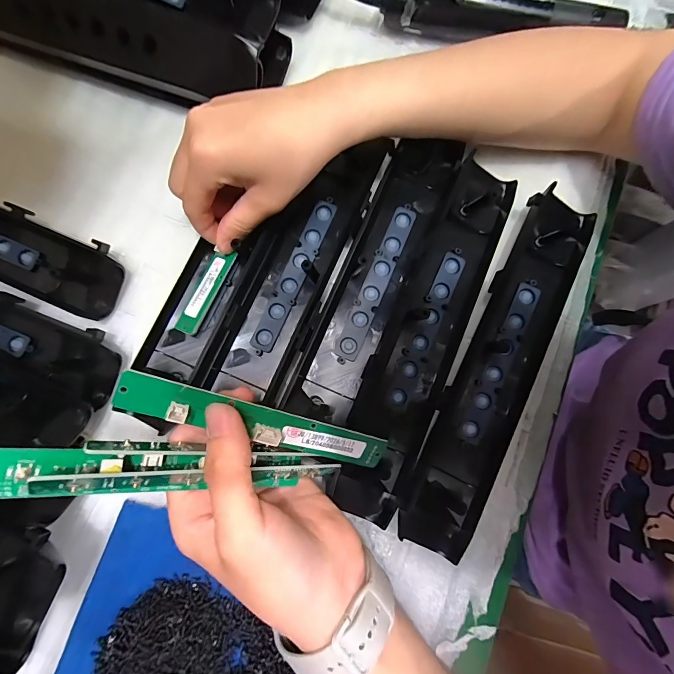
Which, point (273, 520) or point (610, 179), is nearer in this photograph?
point (273, 520)

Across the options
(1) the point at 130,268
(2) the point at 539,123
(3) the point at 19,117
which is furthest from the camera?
(3) the point at 19,117

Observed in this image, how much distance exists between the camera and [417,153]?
299 mm

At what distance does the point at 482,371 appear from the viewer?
27.1 cm

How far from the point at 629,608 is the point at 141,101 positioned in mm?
503

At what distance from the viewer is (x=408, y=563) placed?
248 millimetres

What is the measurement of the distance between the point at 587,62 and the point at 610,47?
0.070 feet

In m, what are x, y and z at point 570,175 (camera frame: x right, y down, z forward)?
(0.192, -0.134, 0.305)

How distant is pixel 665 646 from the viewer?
189 millimetres

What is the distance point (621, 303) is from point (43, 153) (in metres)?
1.21

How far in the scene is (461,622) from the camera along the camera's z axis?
9.72 inches

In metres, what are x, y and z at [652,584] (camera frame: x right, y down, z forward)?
(0.172, 0.135, 0.201)

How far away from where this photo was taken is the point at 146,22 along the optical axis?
0.26 meters

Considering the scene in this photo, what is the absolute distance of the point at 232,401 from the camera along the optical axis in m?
0.17

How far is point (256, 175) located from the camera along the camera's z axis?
0.731 feet

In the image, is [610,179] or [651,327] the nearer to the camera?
[651,327]

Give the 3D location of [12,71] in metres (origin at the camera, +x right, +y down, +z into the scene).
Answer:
(-0.289, -0.236, 0.329)

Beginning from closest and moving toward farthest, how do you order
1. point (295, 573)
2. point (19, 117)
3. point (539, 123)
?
point (295, 573)
point (539, 123)
point (19, 117)

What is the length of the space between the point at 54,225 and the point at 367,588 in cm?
34.4

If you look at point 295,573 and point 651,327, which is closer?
point 295,573

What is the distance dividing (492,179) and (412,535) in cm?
27.2

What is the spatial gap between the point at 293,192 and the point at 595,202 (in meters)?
0.24

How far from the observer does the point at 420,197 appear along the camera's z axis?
11.87 inches
